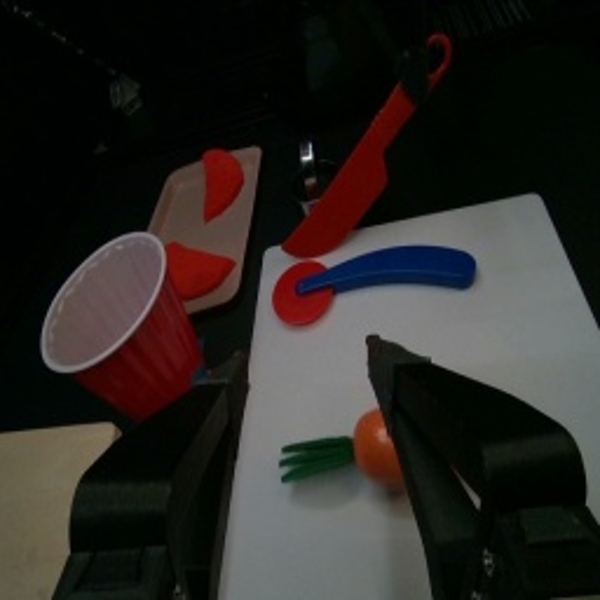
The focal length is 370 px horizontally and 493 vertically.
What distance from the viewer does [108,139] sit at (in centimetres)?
62.7

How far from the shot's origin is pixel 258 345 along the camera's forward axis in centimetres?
32.8

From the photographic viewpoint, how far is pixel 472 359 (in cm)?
26.9

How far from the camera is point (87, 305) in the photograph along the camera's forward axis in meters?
0.284

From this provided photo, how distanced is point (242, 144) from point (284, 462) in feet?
1.209

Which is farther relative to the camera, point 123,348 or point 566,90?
point 566,90

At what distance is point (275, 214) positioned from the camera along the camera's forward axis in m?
0.415

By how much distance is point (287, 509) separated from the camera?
0.822ft

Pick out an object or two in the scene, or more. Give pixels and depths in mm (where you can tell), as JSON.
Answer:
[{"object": "red cup", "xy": [130, 317]}, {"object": "toy carrot", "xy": [376, 446], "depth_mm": 216}, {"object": "white board", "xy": [505, 352], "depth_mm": 264}]

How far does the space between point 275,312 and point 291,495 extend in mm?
129

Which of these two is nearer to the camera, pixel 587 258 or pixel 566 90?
pixel 587 258

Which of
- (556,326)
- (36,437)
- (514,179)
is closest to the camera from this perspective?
(36,437)

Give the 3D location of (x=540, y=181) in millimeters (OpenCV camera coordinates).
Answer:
(221, -84, 336)

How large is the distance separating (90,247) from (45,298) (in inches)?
2.83

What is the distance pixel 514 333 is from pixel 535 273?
0.048 m

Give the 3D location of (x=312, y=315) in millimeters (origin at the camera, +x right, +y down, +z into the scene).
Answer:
(10, 8, 322)

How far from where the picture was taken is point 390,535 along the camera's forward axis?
224mm

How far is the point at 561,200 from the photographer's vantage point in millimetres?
319
